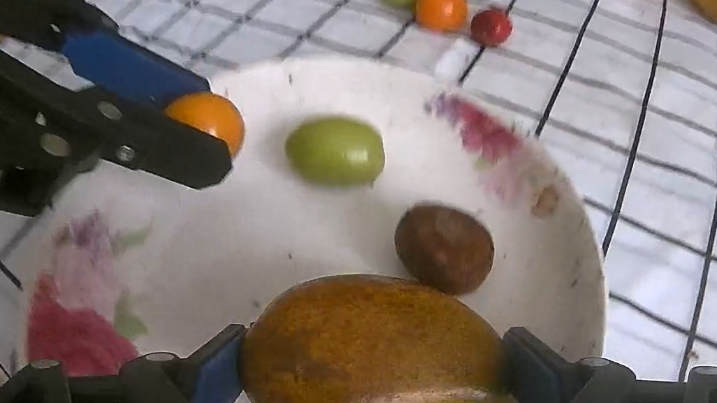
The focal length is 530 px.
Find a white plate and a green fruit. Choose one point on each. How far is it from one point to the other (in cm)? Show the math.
White plate: at (138, 253), depth ≈ 19.6 cm
Green fruit: at (328, 149), depth ≈ 19.6 cm
Difference in the image plane ≈ 8.8 cm
Depth difference = 19.6 - 19.6 = 0.0 cm
Straight-line distance = sqrt(difference in the image plane^2 + depth difference^2) = sqrt(8.8^2 + 0.0^2) = 8.8 cm
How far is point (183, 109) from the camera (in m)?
0.17
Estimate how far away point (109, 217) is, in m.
0.20
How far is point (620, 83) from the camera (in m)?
0.26
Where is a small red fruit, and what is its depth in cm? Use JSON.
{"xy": [490, 26], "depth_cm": 26.8}
